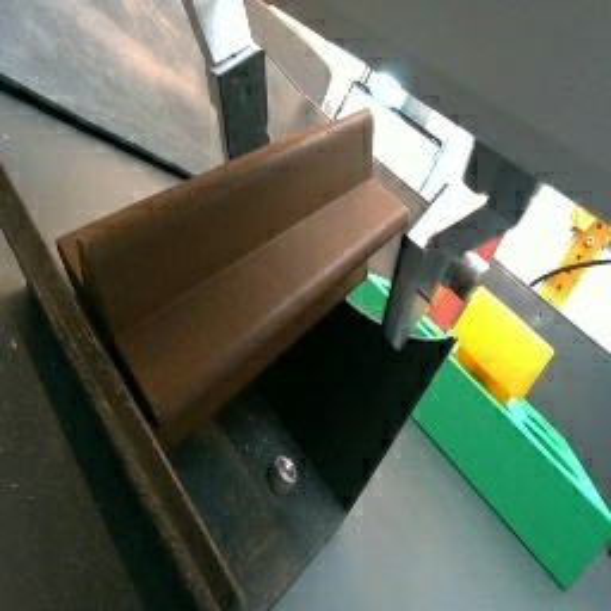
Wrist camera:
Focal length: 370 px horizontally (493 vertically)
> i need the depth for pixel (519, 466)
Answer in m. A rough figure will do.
0.28
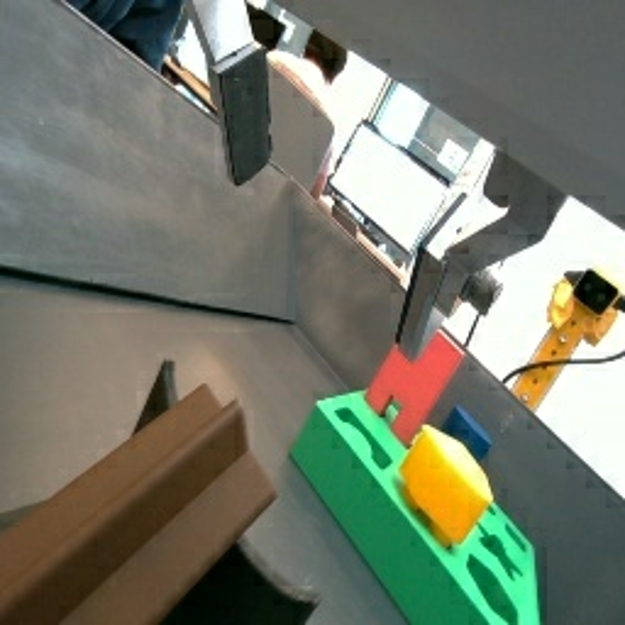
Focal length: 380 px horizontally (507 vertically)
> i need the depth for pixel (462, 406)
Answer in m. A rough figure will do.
0.54
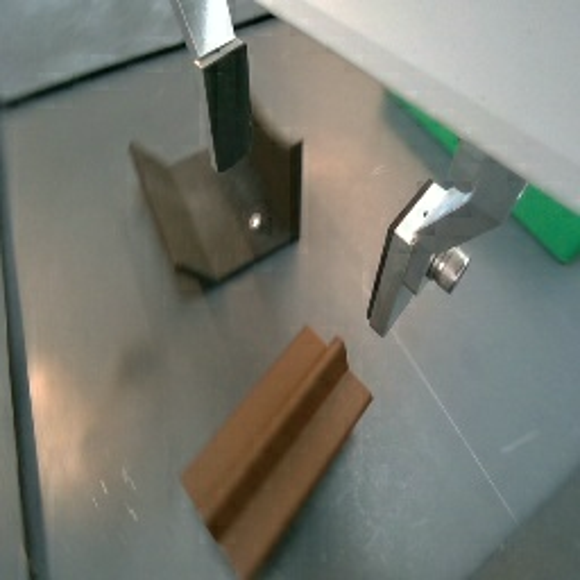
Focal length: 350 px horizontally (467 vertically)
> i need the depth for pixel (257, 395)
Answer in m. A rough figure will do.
0.20
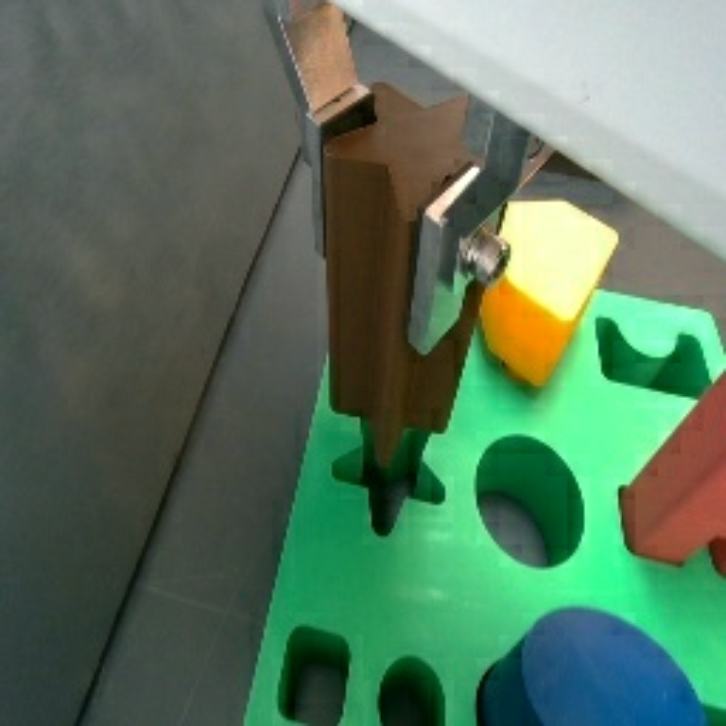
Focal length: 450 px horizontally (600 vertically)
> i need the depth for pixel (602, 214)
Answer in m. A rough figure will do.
0.40
